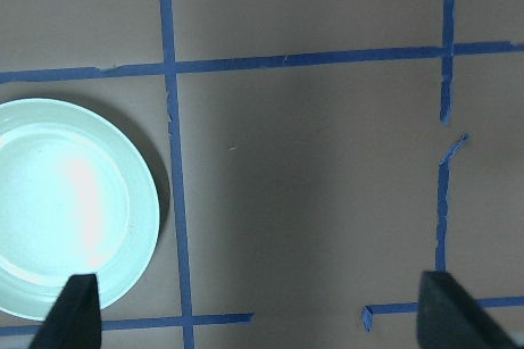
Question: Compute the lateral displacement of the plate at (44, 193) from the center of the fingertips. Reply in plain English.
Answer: Around 6.9 inches left.

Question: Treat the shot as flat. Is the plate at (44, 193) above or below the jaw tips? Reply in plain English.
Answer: The plate at (44, 193) appears above the jaw tips in the shot.

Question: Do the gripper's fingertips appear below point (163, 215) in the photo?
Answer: Yes.

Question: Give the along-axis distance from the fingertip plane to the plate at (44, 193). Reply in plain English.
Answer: Something like 12.1 inches.

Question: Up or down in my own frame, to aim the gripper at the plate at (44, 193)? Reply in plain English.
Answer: Move down.

